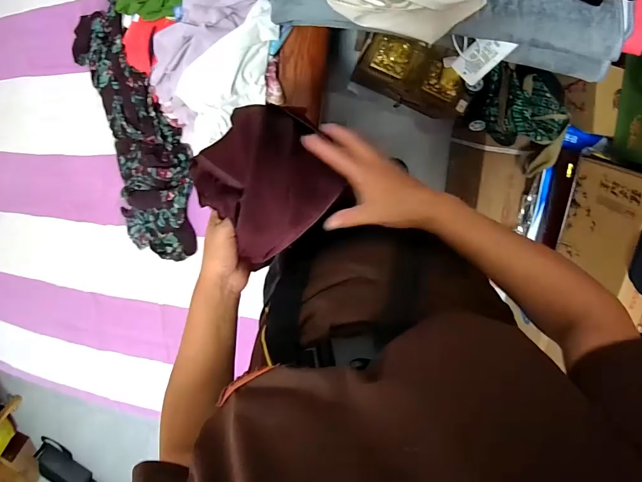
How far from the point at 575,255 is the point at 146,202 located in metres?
1.077

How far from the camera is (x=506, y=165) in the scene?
1.006 m

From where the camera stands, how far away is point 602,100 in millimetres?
749

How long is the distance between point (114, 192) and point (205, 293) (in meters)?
0.736

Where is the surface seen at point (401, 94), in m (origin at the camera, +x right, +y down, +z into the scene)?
(0.216, -0.411, 1.031)

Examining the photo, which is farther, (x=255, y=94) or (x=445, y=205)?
(x=255, y=94)

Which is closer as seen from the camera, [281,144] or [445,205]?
[445,205]

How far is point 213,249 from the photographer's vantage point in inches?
18.05

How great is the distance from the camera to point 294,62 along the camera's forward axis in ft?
2.679

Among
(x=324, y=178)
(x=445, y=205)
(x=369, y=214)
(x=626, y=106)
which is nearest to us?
(x=445, y=205)

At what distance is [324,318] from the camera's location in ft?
1.168

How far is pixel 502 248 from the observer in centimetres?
35.2

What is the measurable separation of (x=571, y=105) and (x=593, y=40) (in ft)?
1.702

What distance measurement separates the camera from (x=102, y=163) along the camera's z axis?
95.3 centimetres

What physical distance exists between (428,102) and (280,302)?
0.850m

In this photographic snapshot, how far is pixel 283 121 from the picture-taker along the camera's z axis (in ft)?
1.762

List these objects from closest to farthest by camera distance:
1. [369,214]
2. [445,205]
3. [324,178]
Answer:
[445,205] < [369,214] < [324,178]

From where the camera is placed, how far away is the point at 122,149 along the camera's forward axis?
914mm

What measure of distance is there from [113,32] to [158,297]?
750mm

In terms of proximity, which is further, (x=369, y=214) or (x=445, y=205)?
(x=369, y=214)

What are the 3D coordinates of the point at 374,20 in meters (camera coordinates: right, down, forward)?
(0.068, -0.324, 0.510)

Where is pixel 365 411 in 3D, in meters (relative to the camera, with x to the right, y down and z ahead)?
(0.026, 0.116, 0.248)

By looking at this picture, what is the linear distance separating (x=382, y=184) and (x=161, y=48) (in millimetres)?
608
